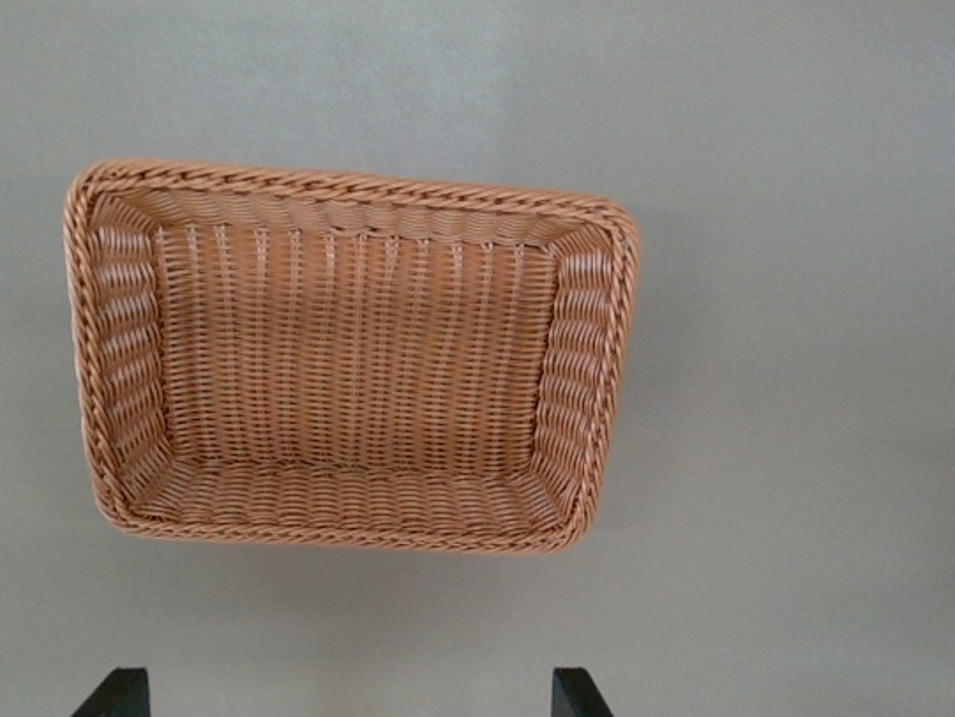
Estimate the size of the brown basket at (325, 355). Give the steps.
Actual size ≈ 33.9 cm
Opposite edges: (76, 345), (618, 372)
Size in pixels = √((618 − 76)² + (372 − 345)²) = 543 px
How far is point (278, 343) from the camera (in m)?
0.481
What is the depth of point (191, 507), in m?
0.479
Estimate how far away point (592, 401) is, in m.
0.455
